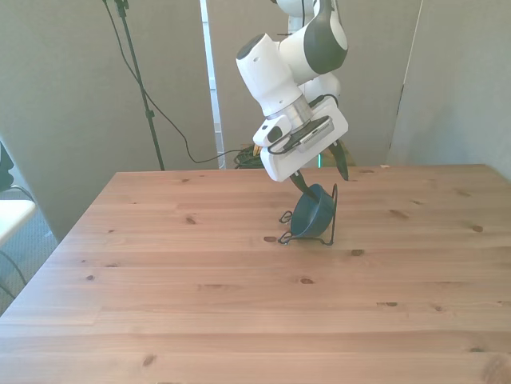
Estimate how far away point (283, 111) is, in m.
0.591
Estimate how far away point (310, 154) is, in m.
0.650
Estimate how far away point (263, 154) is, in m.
0.621
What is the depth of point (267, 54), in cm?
55.8
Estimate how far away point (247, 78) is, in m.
0.583
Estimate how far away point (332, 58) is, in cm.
57.5
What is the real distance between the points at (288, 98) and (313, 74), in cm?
8.1
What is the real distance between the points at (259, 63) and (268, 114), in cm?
9.9
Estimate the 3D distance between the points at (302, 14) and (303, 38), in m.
0.214
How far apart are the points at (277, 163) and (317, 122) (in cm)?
11.9
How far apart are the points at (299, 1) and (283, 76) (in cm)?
25.4
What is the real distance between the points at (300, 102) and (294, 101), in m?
0.015
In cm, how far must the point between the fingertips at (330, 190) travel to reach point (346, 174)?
4.7
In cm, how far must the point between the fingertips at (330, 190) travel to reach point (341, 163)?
6.3
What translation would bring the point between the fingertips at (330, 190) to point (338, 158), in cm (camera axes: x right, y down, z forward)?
1.2, -6.9, -2.2
